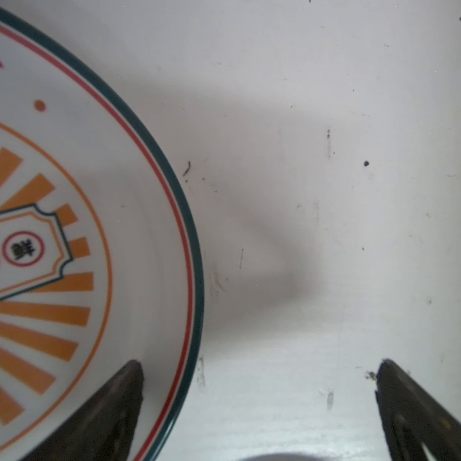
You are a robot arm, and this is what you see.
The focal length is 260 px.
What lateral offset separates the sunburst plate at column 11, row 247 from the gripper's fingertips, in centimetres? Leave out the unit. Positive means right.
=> -9.0
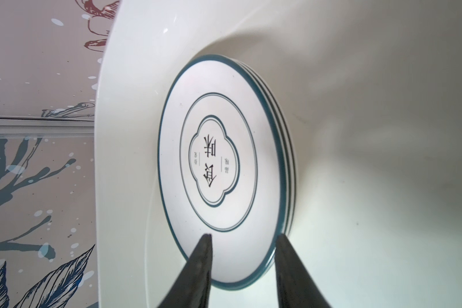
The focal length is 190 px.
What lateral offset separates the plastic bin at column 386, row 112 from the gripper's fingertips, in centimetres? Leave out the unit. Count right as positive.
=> 7.6
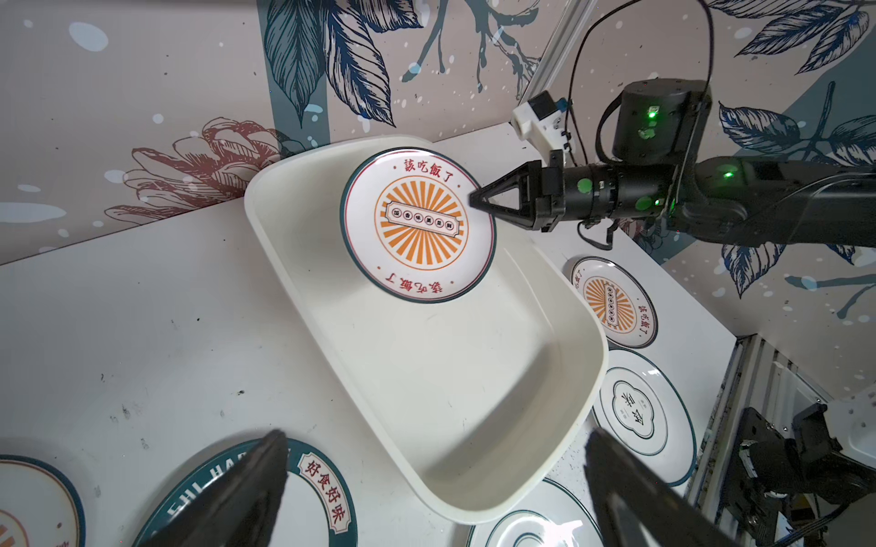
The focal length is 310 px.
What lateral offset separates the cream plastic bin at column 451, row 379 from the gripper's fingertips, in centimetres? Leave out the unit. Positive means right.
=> 2.4
